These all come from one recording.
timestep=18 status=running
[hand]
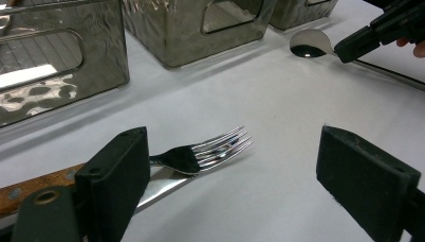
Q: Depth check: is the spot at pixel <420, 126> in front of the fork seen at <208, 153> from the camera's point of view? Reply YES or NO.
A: NO
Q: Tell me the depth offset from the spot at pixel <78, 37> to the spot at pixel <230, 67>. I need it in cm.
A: I'd say 10.0 cm.
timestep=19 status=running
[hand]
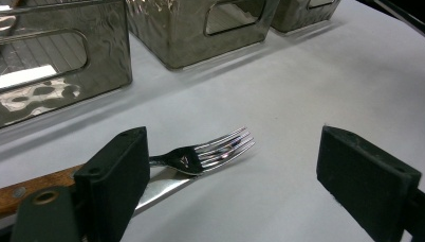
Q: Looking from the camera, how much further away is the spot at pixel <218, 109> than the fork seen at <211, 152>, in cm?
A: Around 3.3 cm, I think.
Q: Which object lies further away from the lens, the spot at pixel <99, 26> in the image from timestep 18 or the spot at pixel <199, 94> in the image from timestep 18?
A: The spot at pixel <199, 94> in the image from timestep 18 is farther.
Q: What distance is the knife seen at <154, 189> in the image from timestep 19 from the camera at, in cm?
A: The knife seen at <154, 189> in the image from timestep 19 sits about 14.7 cm away.
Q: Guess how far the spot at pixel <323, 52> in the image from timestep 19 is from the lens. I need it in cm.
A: Around 31.4 cm.
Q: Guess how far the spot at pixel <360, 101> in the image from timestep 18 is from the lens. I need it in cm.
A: About 24.8 cm from the camera.
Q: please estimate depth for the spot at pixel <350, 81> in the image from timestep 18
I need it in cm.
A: Around 27.2 cm.
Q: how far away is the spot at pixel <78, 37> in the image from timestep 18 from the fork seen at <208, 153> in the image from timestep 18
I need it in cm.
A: 11.7 cm
